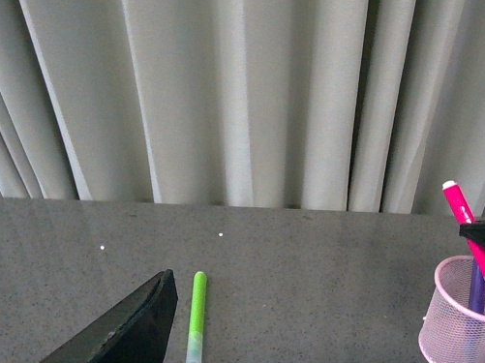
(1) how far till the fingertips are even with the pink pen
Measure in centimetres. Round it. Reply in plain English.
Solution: Around 21 cm to go.
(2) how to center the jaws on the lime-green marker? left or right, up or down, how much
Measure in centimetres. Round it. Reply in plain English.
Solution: That's 12 cm to the left and 25 cm down.
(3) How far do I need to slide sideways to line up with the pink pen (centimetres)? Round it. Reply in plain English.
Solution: It comes to 13 cm to the right.
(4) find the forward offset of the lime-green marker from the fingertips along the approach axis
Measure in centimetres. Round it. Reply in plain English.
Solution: Roughly 24 cm ahead of the tips.
